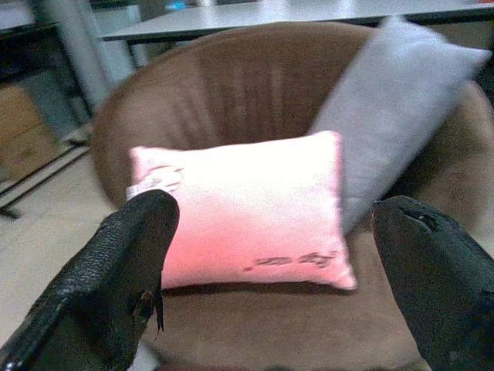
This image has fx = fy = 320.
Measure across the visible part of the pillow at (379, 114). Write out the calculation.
Real span ≈ 19.5 cm
Endpoints: (338, 83), (422, 146)
Apparent span = √((422 − 338)² + (146 − 83)²) = 105 px
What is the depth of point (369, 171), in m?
0.544
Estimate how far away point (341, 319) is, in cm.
50.8
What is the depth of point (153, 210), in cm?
7.6
